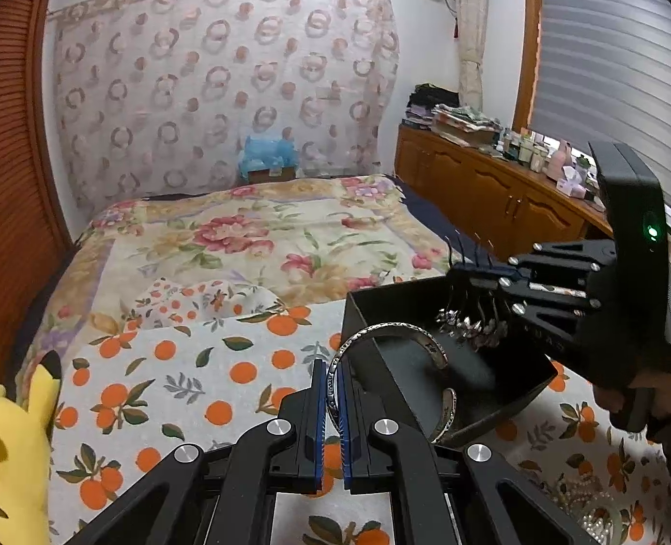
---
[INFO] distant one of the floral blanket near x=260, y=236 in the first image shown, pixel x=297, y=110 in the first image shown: pixel x=297, y=110 in the first image shown
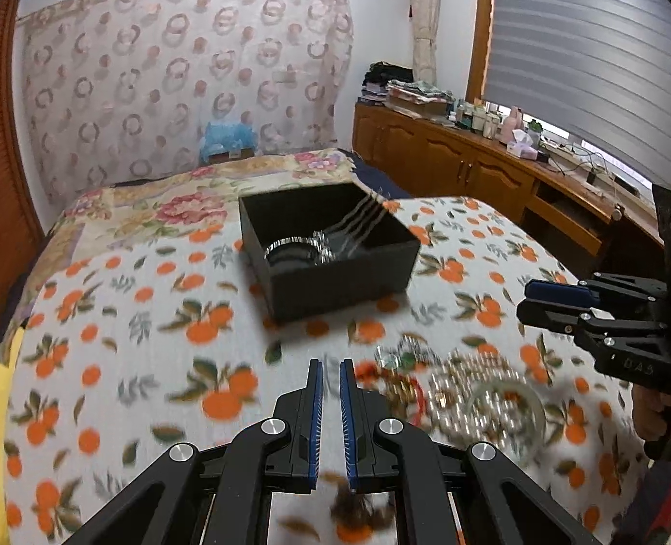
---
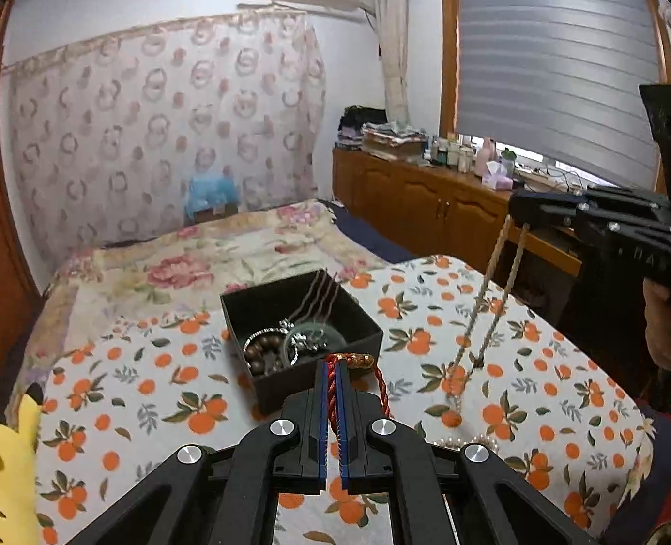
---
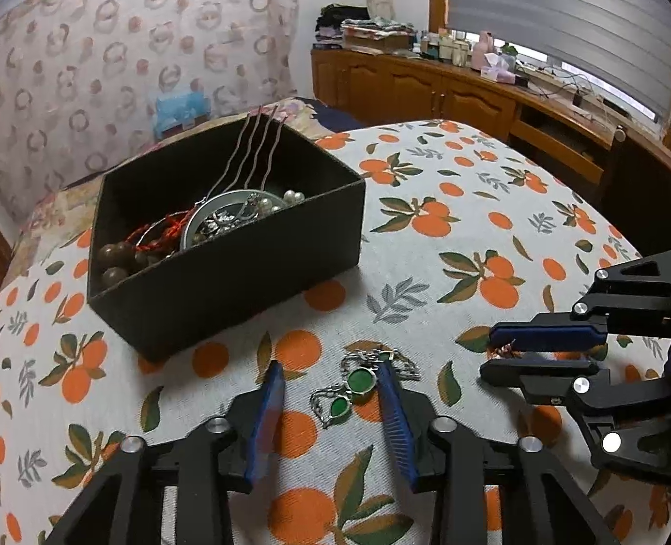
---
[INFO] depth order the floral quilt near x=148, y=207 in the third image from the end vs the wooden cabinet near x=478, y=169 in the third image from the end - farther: wooden cabinet
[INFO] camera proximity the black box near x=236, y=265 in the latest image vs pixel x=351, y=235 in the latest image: black box near x=236, y=265 in the latest image
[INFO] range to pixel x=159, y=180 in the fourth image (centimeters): 18
